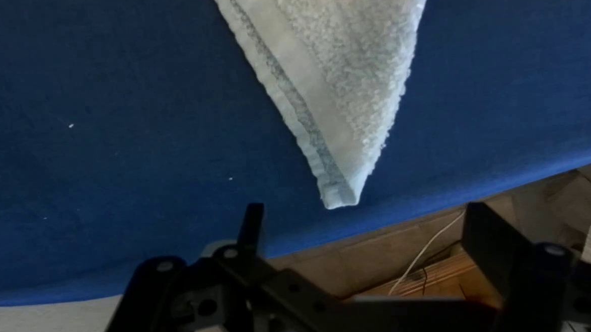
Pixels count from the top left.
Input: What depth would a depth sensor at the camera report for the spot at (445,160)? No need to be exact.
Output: 20 cm
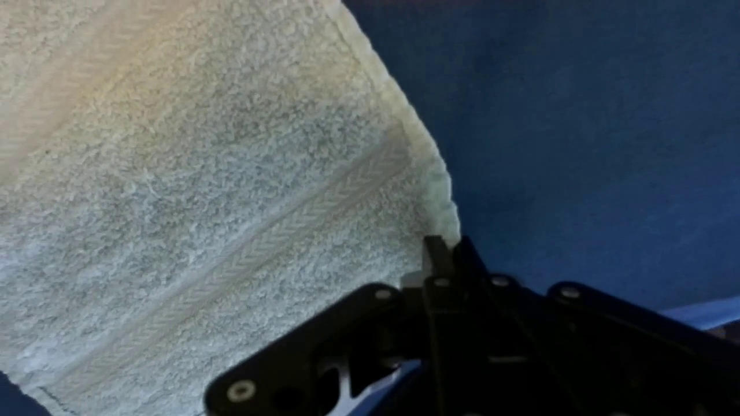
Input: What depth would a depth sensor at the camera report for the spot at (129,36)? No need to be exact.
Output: 15 cm
